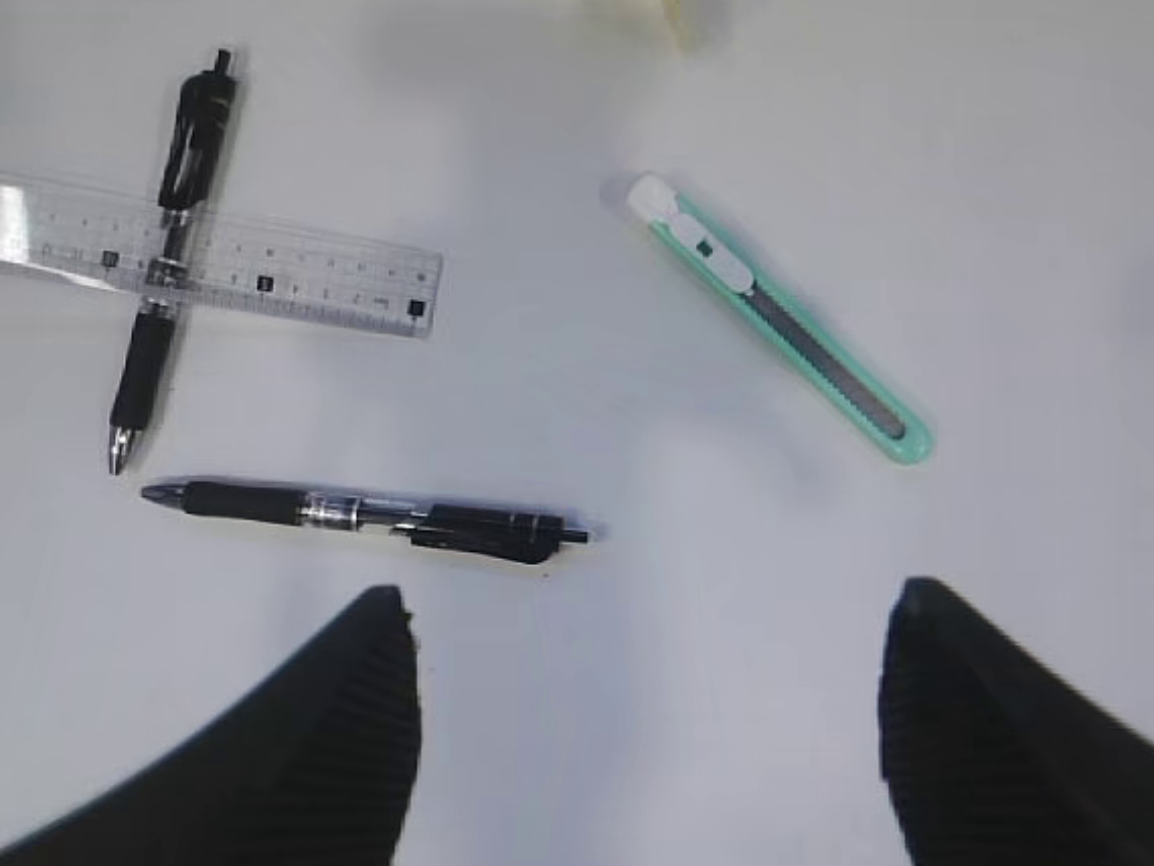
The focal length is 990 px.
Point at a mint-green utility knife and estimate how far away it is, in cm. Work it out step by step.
Pixel: (673, 217)
Opposite edges: (637, 182), (925, 458)
Apparent span = √((925 − 637)² + (458 − 182)²) = 399 px
Actual span ≈ 12.8 cm
Depth = focal length × actual span ÷ apparent span = 990 × 12.8 ÷ 399 = 31.8 cm
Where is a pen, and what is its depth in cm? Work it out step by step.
Pixel: (519, 537)
Opposite edges: (142, 493), (580, 544)
Apparent span = √((580 − 142)² + (544 − 493)²) = 441 px
Actual span ≈ 14.5 cm
Depth = focal length × actual span ÷ apparent span = 990 × 14.5 ÷ 441 = 32.6 cm
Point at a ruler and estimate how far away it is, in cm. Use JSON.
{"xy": [65, 233], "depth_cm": 34.4}
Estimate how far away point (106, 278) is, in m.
0.341
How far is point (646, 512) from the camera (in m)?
0.326
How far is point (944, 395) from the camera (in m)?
0.325
